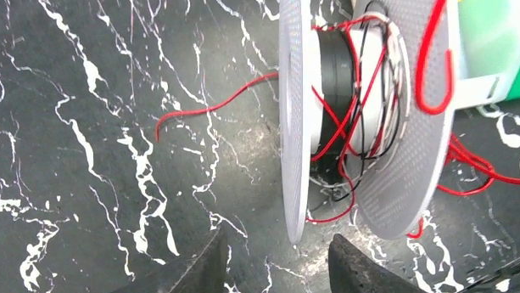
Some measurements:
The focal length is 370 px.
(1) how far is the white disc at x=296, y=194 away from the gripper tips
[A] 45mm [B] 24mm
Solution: A
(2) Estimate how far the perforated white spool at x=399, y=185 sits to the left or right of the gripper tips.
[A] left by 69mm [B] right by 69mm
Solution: B
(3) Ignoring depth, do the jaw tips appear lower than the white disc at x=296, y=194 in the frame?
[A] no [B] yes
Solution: B
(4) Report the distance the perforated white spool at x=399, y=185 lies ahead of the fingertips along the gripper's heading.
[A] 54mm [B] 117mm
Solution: A
